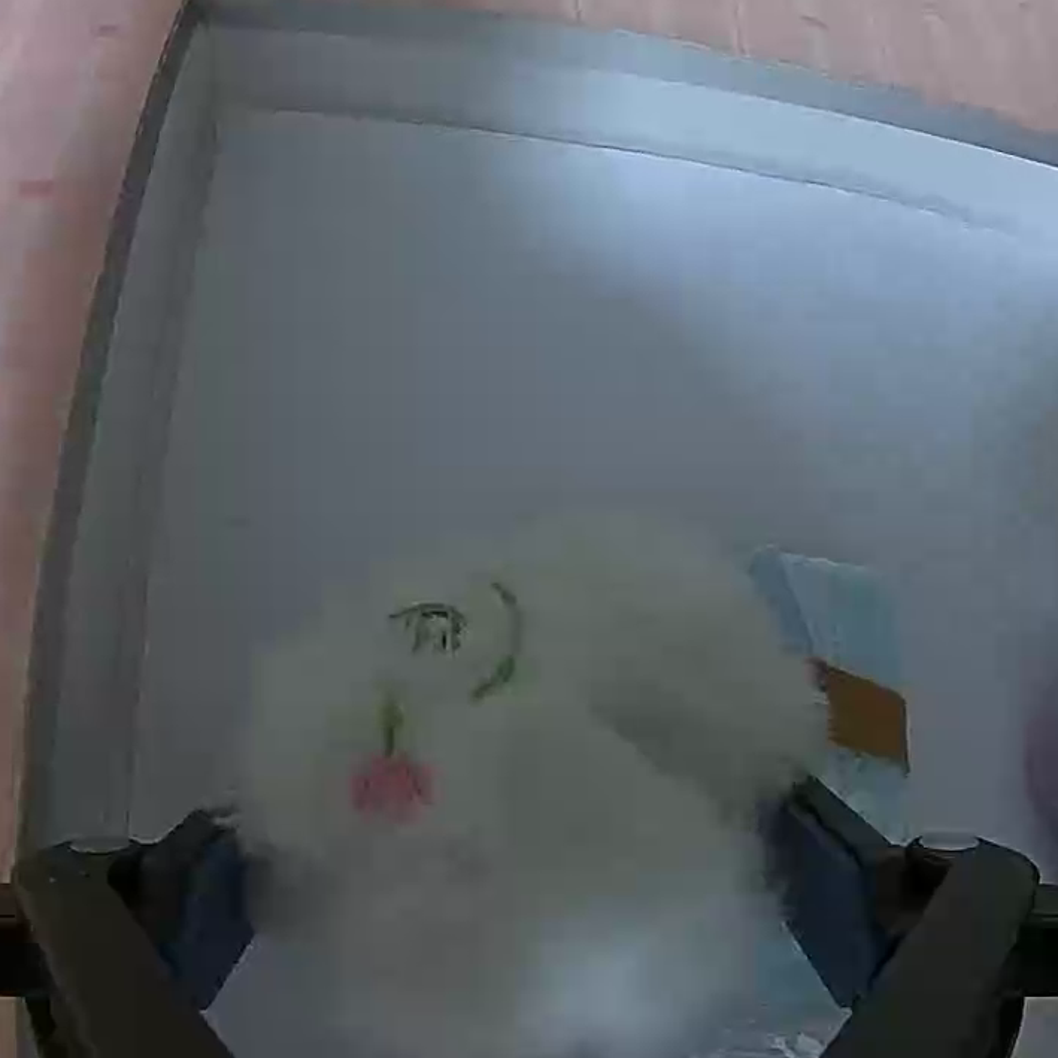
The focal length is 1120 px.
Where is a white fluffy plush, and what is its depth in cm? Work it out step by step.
Pixel: (512, 770)
Edges: (242, 810), (788, 783)
Span in the image = √((788 − 242)² + (810 − 783)²) = 547 px
Actual span ≈ 6.5 cm
Depth = focal length × actual span / span in the image = 1120 × 6.5 / 547 = 13.3 cm
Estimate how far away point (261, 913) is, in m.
0.121
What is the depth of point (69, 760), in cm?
13.6
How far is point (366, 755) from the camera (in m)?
0.125
